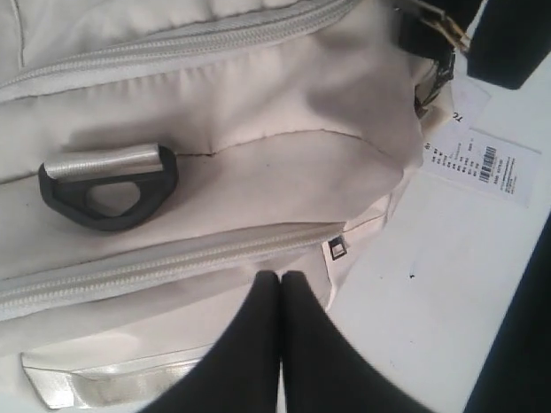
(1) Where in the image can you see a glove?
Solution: I don't see a glove.
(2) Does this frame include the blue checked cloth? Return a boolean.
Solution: false
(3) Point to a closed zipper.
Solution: 170,268
